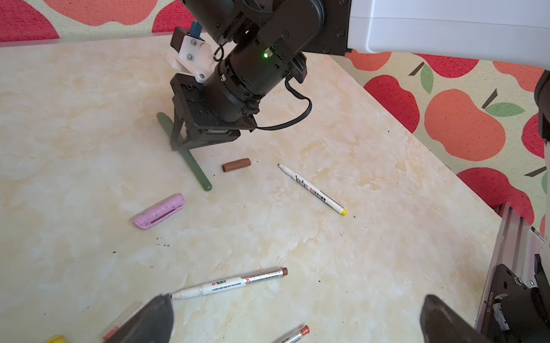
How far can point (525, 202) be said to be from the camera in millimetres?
576

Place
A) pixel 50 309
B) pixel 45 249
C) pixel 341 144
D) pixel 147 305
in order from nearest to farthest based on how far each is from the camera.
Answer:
pixel 147 305
pixel 50 309
pixel 45 249
pixel 341 144

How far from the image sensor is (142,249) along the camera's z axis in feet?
1.000

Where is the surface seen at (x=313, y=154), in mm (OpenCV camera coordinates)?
(71, -30, 476)

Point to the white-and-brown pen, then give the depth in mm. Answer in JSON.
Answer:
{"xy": [230, 284], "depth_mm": 303}

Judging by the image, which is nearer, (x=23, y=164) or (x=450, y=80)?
(x=23, y=164)

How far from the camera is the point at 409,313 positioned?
362 mm

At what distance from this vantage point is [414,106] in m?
0.674

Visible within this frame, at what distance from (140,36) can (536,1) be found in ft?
1.990

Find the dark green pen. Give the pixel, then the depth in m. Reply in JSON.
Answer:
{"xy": [195, 167], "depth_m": 0.373}

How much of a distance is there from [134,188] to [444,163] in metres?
0.709

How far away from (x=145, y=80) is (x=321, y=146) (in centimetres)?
32.0

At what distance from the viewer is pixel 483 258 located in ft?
1.545

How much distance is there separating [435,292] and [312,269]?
0.206m

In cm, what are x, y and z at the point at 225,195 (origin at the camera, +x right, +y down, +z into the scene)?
(-6.7, 2.9, 37.3)

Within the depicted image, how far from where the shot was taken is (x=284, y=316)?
1.020 ft

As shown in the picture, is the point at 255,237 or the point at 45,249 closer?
the point at 45,249

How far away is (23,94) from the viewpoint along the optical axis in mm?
362

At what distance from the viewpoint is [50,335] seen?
0.247 meters
